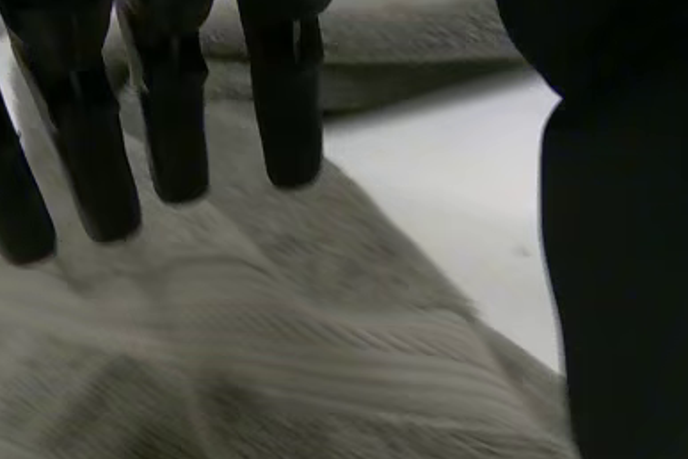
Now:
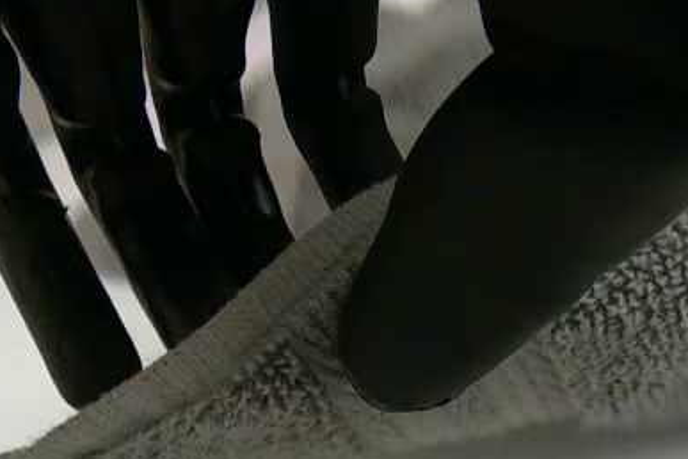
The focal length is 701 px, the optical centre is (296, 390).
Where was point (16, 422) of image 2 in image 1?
out of view
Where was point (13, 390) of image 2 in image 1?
out of view
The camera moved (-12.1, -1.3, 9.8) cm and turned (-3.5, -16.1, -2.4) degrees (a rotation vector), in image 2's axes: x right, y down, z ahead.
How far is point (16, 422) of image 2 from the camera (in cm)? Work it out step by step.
Same point in image 1: out of view, so can't triangulate
Depth ≈ 31.2 cm
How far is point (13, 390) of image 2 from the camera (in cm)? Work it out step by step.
Same point in image 1: out of view, so can't triangulate
Depth ≈ 33.2 cm
